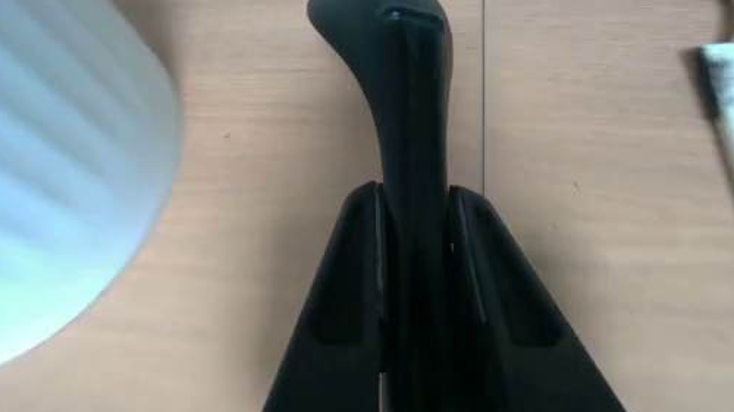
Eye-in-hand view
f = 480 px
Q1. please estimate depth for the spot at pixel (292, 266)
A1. It's about 224 millimeters away.

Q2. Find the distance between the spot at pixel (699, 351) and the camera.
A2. Depth: 190 millimeters.

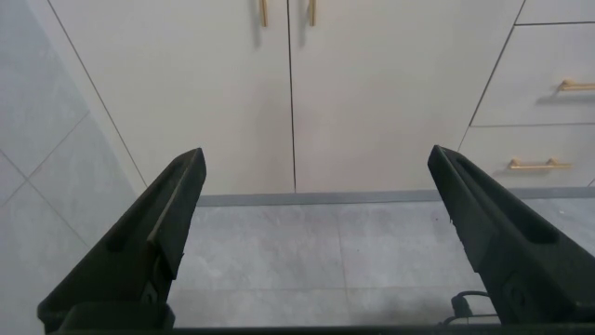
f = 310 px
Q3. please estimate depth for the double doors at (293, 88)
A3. It's about 657 millimeters away.

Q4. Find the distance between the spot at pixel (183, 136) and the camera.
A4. Depth: 745 millimeters.

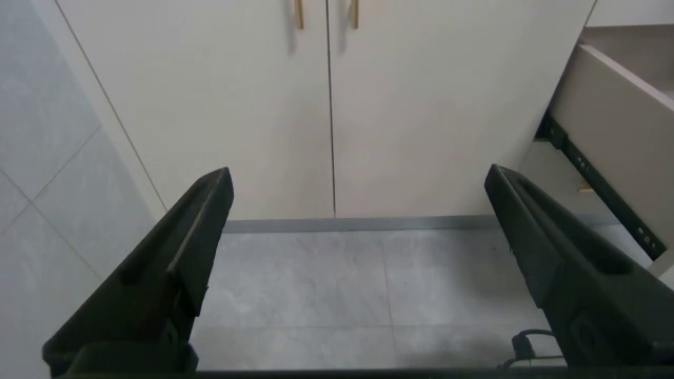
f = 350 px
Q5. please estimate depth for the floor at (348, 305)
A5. It's about 837 millimeters away.

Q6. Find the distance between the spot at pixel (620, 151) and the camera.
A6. Depth: 504 millimeters.

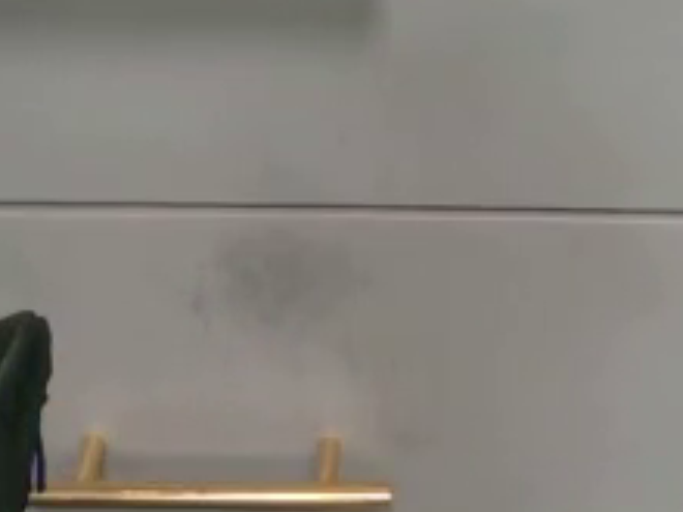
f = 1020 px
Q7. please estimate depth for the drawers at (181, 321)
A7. It's about 386 millimeters away.

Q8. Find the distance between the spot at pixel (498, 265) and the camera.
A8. Depth: 367 millimeters.

